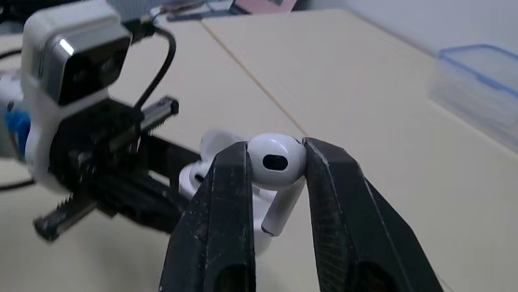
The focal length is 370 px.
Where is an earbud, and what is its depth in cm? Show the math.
Position in the image: (278, 156)
Edge pixels: (276, 133), (276, 189)
Apparent span = 189 - 133 = 56 px
Actual span: about 1.5 cm
Depth = focal length * actual span / apparent span = 370 * 1.5 / 56 = 9.9 cm
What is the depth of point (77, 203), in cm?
17.4
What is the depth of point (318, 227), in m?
0.08
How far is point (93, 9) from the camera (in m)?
0.17
